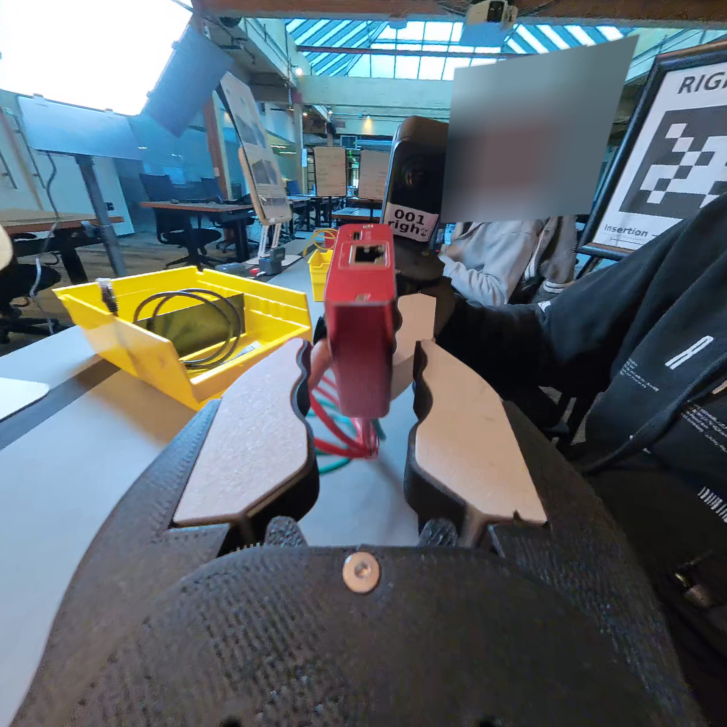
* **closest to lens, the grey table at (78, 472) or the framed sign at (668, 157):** the grey table
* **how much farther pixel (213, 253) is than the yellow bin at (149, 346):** 4.123 meters
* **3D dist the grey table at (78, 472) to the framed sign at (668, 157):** 0.930 meters
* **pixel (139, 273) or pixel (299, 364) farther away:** pixel (139, 273)
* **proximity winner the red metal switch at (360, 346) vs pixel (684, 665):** the red metal switch at (360, 346)
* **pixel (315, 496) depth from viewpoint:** 0.078 meters
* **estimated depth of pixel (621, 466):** 0.266 meters
